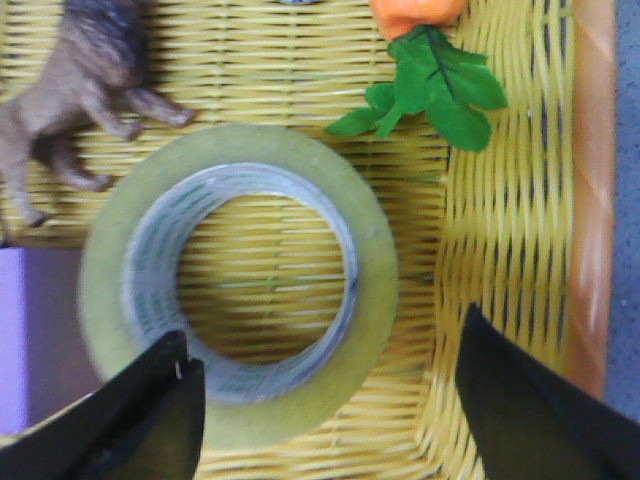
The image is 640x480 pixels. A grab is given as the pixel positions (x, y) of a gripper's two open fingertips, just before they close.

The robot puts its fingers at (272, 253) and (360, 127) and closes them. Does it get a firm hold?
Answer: Yes

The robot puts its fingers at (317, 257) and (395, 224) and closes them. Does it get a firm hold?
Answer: Yes

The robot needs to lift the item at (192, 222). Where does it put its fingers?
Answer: [[268, 222], [293, 124]]

